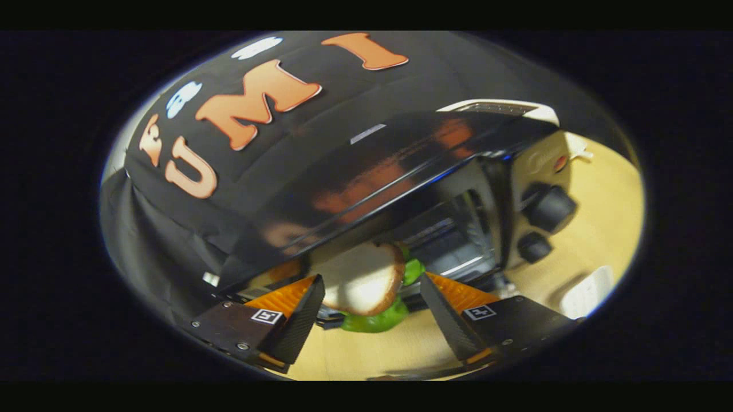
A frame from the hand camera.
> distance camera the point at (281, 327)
Approximately 6.7 cm
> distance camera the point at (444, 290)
Approximately 10.9 cm
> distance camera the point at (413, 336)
Approximately 17.2 cm
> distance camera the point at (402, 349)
Approximately 16.6 cm
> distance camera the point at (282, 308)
Approximately 8.8 cm
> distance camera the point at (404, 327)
Approximately 18.7 cm
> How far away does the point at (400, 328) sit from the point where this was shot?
Approximately 18.9 cm
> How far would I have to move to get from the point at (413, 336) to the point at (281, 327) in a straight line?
Approximately 17.4 cm
